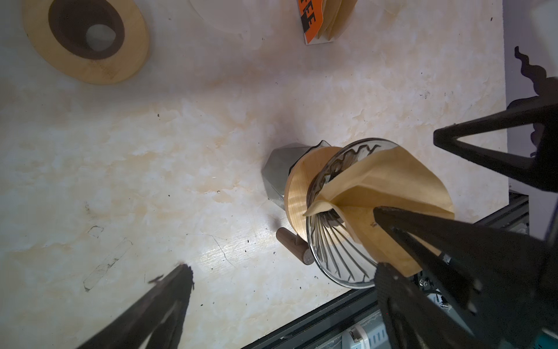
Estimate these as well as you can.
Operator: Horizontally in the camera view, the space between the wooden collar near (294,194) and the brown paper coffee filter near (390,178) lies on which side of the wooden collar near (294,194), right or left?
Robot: Right.
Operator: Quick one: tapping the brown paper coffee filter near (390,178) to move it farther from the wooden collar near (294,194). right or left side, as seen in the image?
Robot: Left.
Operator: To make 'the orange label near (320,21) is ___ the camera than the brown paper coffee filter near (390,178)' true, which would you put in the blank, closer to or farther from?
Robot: Farther from.
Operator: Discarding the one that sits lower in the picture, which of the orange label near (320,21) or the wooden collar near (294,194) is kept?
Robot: The orange label.
